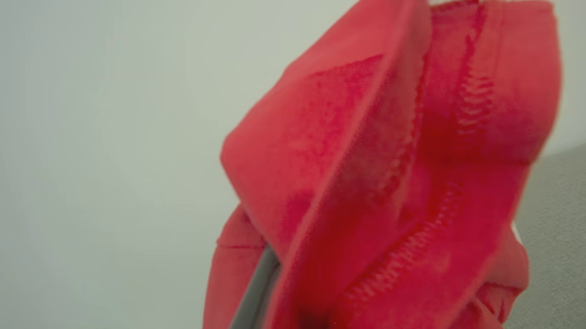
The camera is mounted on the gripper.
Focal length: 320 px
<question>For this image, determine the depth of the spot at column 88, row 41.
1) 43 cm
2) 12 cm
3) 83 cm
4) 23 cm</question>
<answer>1) 43 cm</answer>
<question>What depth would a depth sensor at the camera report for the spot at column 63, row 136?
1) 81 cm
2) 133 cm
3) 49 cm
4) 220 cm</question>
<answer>3) 49 cm</answer>
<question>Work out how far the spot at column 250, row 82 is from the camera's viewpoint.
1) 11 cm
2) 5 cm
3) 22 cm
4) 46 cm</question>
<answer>4) 46 cm</answer>
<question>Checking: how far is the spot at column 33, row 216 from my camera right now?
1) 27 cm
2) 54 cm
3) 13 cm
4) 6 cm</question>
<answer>2) 54 cm</answer>
